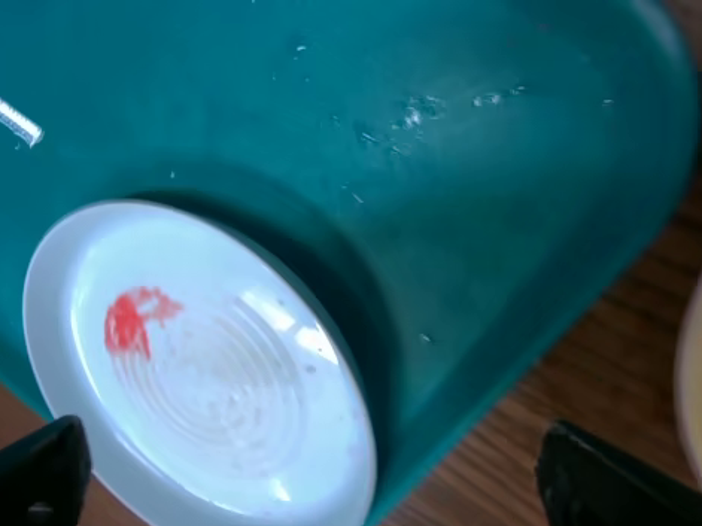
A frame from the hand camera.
Question: Distance of the white plate at 185,352 from the gripper fingertips?
a: 0.136m
b: 0.210m
Answer: a: 0.136m

